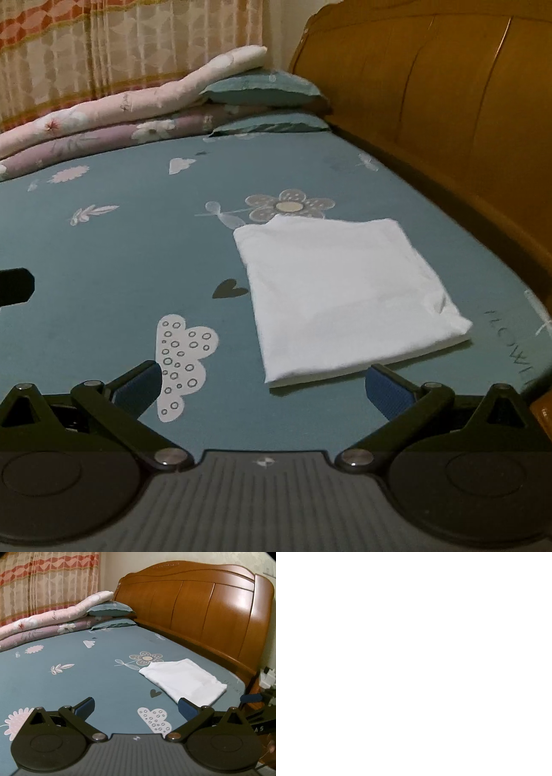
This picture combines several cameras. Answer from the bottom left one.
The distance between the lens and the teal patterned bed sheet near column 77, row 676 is 45 centimetres.
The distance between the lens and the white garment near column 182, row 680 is 43 centimetres.
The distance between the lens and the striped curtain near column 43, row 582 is 142 centimetres.
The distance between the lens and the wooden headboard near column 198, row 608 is 65 centimetres.
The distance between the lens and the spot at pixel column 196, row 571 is 63 centimetres.
